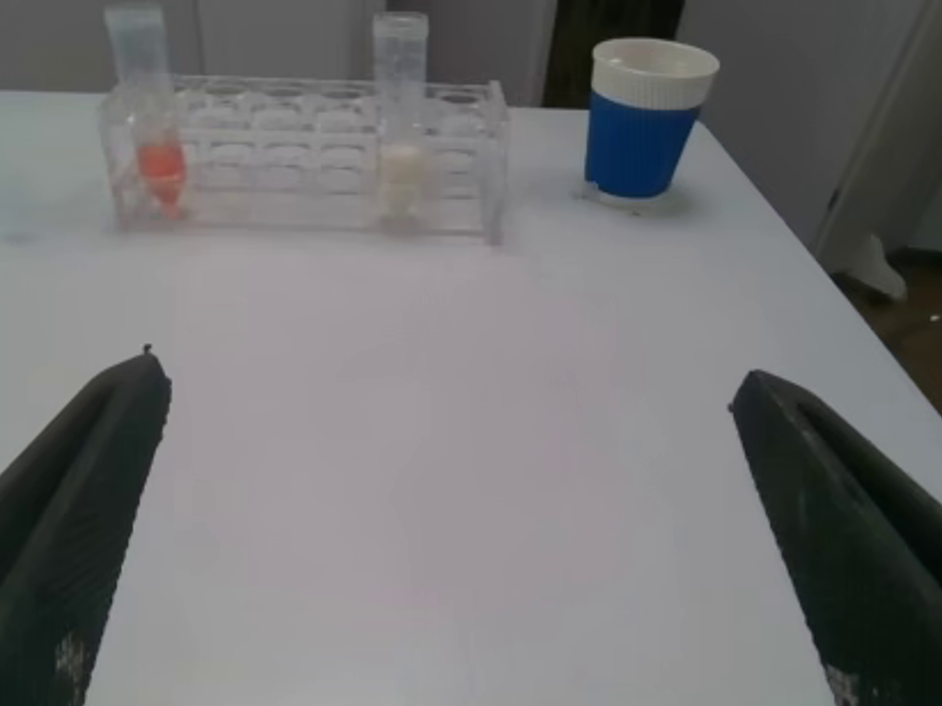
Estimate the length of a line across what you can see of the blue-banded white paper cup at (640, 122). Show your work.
Real size ≈ 6.4 cm
Edge pixels: (589, 118), (691, 126)
Apparent size = √((691 − 589)² + (126 − 118)²) = 102 px
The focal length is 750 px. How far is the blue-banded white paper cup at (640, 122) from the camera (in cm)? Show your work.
Distance from the camera = focal length × real size ÷ apparent size = 750 × 6.4 ÷ 102 = 47.1 cm
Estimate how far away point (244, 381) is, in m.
0.36
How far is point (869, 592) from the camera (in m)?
0.09
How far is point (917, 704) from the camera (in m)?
0.08
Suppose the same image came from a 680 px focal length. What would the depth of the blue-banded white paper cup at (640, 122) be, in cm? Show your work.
Distance from the camera = focal length × real size ÷ apparent size = 680 × 6.4 ÷ 102 = 42.7 cm
